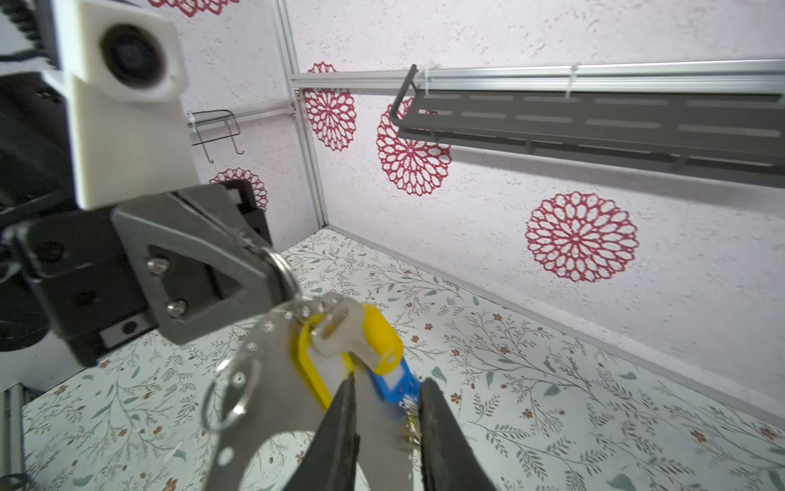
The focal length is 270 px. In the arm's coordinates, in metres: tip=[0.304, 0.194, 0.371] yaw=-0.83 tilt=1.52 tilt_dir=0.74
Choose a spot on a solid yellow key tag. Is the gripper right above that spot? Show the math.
Solid yellow key tag: at (382, 340)
Where the gripper would land: below the picture
Gap right in the picture ≈ -0.002 m
Gap up in the picture ≈ 0.029 m
Picture right, in the arm's axes = (cos(yaw), sin(yaw)) = (cos(-0.83), sin(-0.83)) = (0.675, -0.738)
Picture up, in the arm's axes = (-sin(yaw), cos(yaw)) = (0.738, 0.675)
Move = gap right × picture right + gap up × picture up = -0.002 × (0.675, -0.738) + 0.029 × (0.738, 0.675) = (0.020, 0.021) m
New position = tip + move = (0.304, 0.194) + (0.020, 0.021) = (0.324, 0.215) m
Length of the move = √(0.020² + 0.021²) = 0.029 m
Lined up (within 0.02 m)? 0.029 ≥ 0.02, so no
